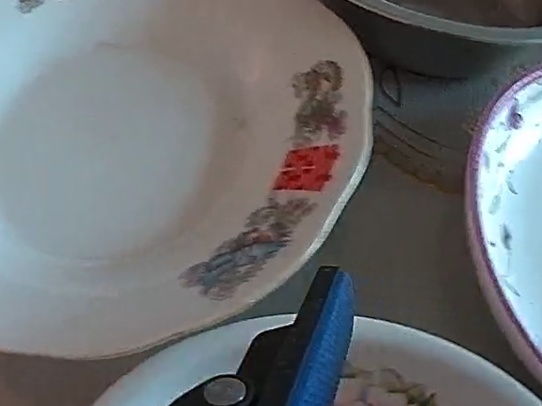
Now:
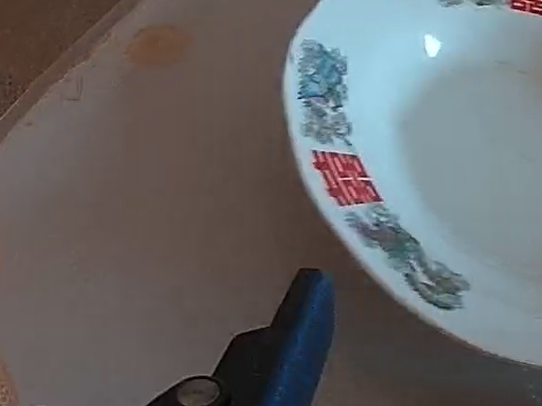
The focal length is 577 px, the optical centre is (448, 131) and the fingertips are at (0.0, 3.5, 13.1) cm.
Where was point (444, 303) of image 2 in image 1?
out of view
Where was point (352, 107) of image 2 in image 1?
out of view
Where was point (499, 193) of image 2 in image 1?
[74, 181]
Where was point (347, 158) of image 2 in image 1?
out of view
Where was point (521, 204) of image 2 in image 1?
[98, 186]
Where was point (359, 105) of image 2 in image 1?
out of view
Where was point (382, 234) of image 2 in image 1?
out of view
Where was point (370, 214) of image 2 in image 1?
out of view
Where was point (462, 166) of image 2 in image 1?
[40, 165]
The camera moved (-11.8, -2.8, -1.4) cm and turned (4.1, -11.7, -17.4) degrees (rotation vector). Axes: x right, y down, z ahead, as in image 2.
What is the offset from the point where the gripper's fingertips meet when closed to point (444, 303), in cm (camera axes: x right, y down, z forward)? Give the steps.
Match in image 1: out of view, so can't triangulate
Depth by eye ≈ 14.8 cm
Right of the camera ≈ -0.1 cm
Down from the camera ≈ 4.6 cm
From the fingertips = (right, down, depth) - fingertips = (-0.1, 4.6, 14.8) - (0.0, 3.5, 13.1) = (-0.1, 1.1, 1.7) cm
Between the fingers? maybe
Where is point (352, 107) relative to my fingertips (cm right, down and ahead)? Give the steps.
Match in image 1: out of view, so can't triangulate
Depth by eye ≈ 19.5 cm
Right of the camera = (x - centre x) · depth / focal length = (352 - 448) · 19.5 / 577 = -3.2 cm
Down from the camera = (y - centre y) · depth / focal length = (107 - 131) · 19.5 / 577 = -0.8 cm
From the fingertips = (right, down, depth) - fingertips = (-3.2, -0.8, 19.5) - (0.0, 3.5, 13.1) = (-3.2, -4.3, 6.4) cm
Between the fingers? no
